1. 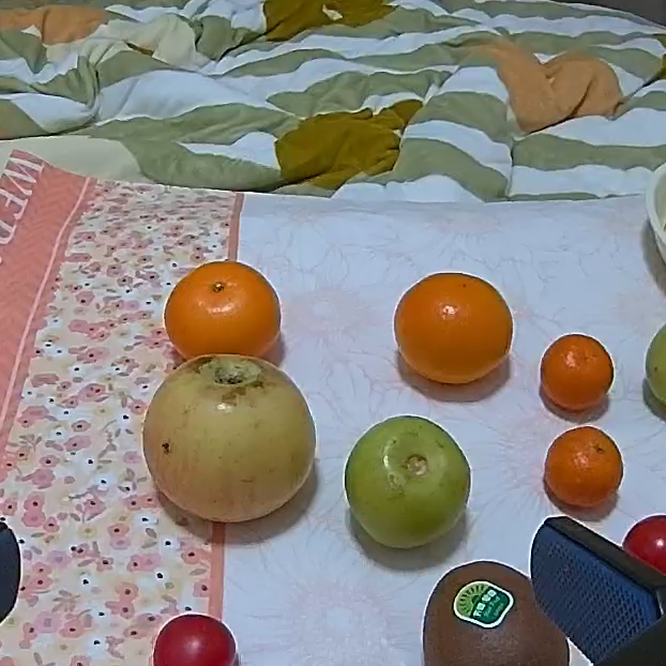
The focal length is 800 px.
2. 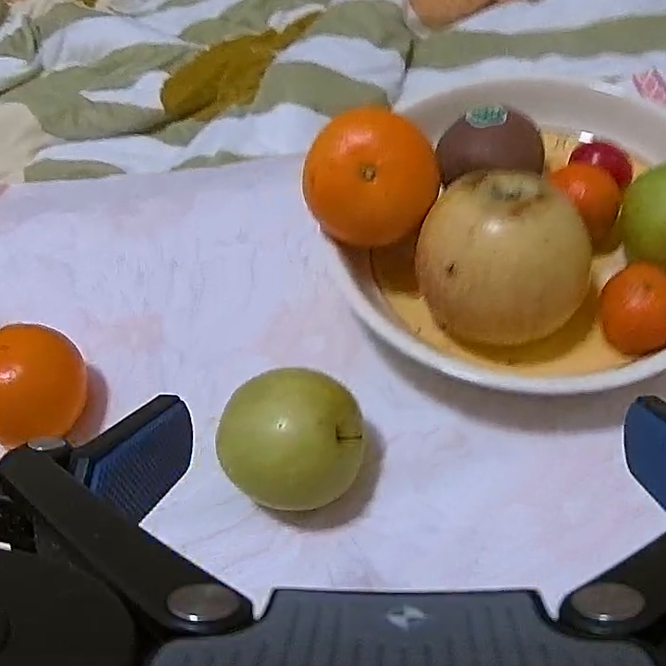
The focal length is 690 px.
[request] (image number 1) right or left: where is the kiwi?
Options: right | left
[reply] right
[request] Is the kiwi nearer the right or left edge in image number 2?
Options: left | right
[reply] right
